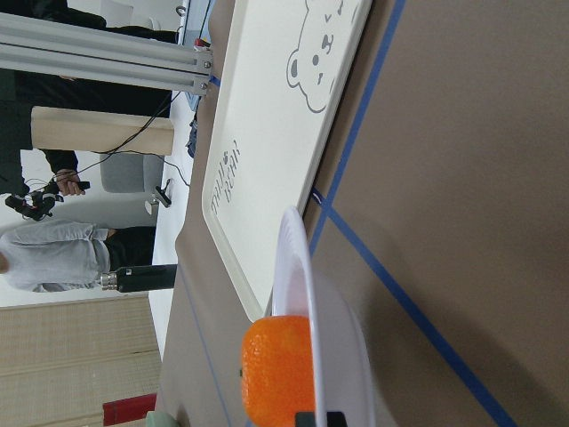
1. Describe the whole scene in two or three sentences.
A brown tabletop marked with lines of blue tape holds a white tray with a bear drawing and a pale dish with a round orange object beside it. The view is tilted sideways, and people, a metal frame and other equipment can be seen in the background.
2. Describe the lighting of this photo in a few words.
Fairly even indoor light, soft shadows
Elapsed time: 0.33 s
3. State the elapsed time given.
0.33 s
4. Compute the depth of the tray near 266,177 in camera coordinates.
Relative to the camera, the tray near 266,177 sits at a depth of 45.5 centimetres.
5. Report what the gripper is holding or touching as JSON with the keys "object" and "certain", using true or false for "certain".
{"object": "pale dish or bowl", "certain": false}
